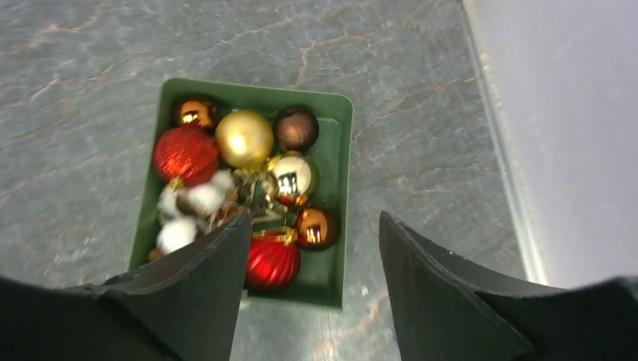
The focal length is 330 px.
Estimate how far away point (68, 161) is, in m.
0.337
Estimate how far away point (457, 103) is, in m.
0.388
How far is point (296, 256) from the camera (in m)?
0.297
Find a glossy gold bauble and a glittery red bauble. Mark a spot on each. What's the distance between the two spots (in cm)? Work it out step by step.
Glossy gold bauble: pixel (244, 138), depth ≈ 30.7 cm
Glittery red bauble: pixel (186, 153), depth ≈ 28.2 cm
Offset in the image plane ≈ 4.8 cm
Depth offset = 30.7 - 28.2 = 2.5 cm
Distance = √(offset in the image plane² + depth offset²) = √(4.8² + 2.5²) = 5.4 cm
